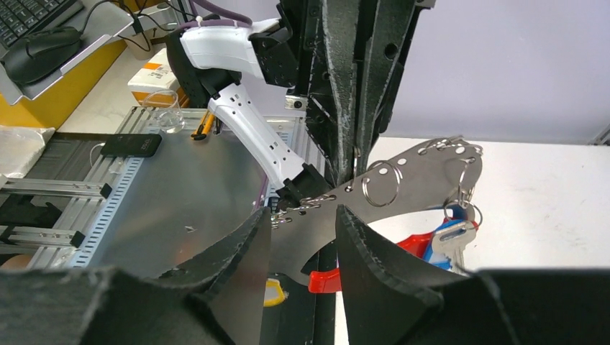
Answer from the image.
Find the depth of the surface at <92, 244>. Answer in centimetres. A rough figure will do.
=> about 65 cm
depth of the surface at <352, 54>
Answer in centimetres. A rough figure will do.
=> about 18 cm
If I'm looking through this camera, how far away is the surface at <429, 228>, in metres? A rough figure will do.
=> about 0.64 m
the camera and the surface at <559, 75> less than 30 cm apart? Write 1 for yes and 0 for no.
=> 0
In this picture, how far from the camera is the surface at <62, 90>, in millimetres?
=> about 2051 mm
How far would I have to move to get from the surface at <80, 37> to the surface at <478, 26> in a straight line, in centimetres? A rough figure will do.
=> about 70 cm
